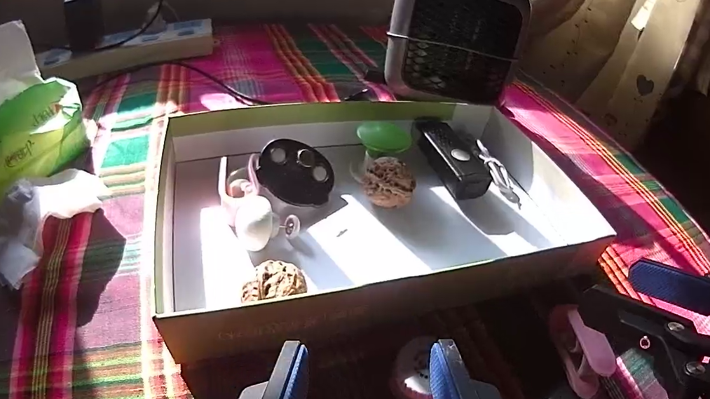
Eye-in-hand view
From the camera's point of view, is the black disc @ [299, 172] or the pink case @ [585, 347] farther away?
It would be the black disc.
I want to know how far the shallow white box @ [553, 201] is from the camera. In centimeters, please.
Approximately 24.6 centimeters.
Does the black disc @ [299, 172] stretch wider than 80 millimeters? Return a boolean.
false
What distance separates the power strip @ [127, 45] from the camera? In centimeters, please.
Roughly 32.0 centimeters.
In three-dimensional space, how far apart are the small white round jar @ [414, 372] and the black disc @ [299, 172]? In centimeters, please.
That's roughly 12.8 centimeters.
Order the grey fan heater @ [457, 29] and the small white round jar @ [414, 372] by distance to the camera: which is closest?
It looks like the small white round jar is nearer.
